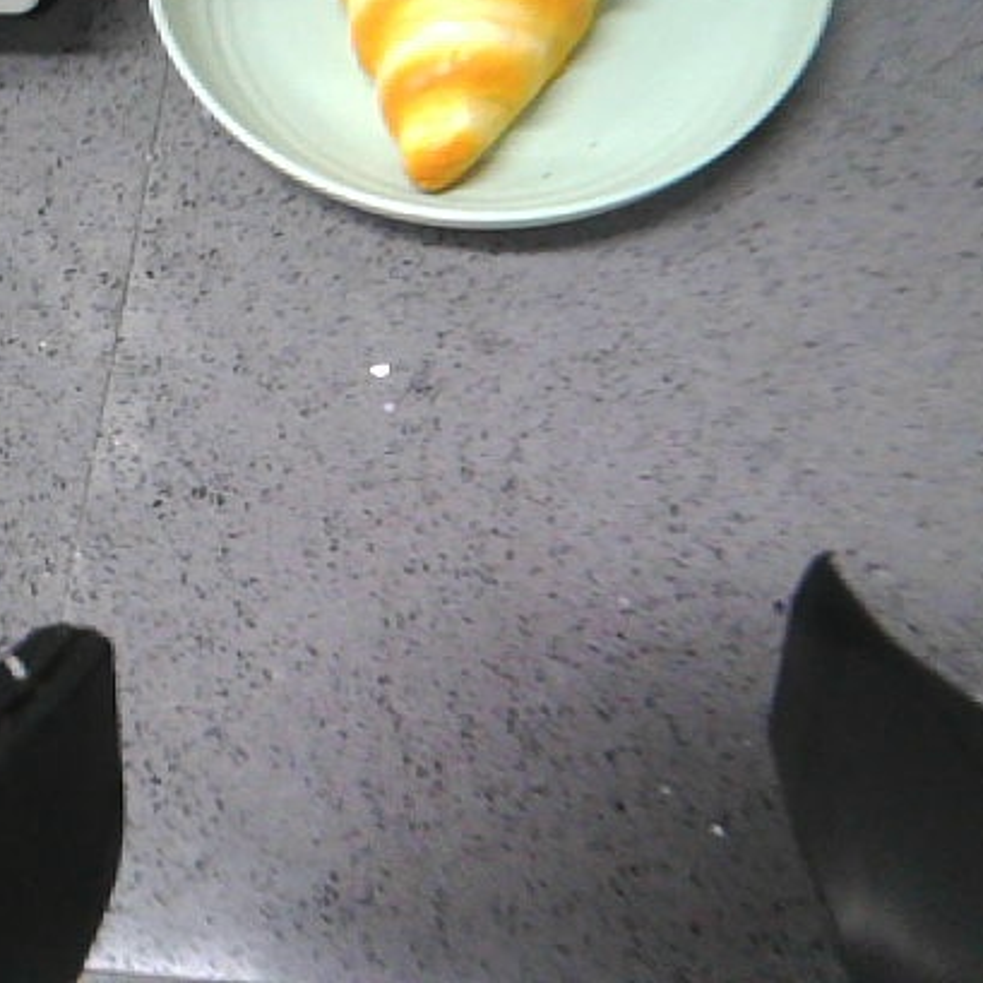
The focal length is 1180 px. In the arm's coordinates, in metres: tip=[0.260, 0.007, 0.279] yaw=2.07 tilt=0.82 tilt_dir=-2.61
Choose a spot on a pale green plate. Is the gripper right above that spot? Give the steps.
Pale green plate: at (707, 32)
Spot straight below the gripper: (475, 855)
Gap right in the picture ≈ 0.077 m
Gap up in the picture ≈ 0.221 m
Picture right, in the arm's axes = (cos(yaw), sin(yaw)) = (cos(2.07), sin(2.07)) = (-0.479, 0.878)
Picture up, in the arm's axes = (-sin(yaw), cos(yaw)) = (-0.878, -0.479)
Move = gap right × picture right + gap up × picture up = 0.077 × (-0.479, 0.878) + 0.221 × (-0.878, -0.479) = (-0.231, -0.038) m
Target = tip + move = (0.260, 0.007) + (-0.231, -0.038) = (0.029, -0.031) m
Length of the move = √((-0.231)² + (-0.038)²) = 0.234 m
Lined up (within 0.02 m)? 0.234 ≥ 0.02, so no
